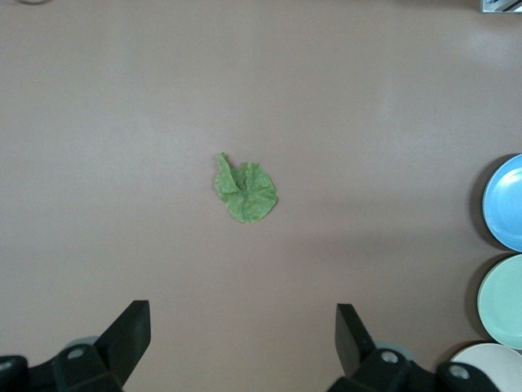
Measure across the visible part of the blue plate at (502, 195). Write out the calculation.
Physical span ≈ 15.3 cm
Edge pixels: (502, 165), (502, 243)
Span in pixels = 243 - 165 = 78 px
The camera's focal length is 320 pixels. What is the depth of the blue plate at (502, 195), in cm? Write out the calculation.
Depth = focal length · physical span / span in pixels = 320 · 15.3 / 78 = 62.8 cm
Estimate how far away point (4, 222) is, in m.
0.62
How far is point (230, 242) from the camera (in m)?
0.63
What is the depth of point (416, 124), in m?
0.62
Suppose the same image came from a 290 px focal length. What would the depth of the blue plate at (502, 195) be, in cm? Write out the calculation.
Depth = focal length · physical span / span in pixels = 290 · 15.3 / 78 = 56.9 cm
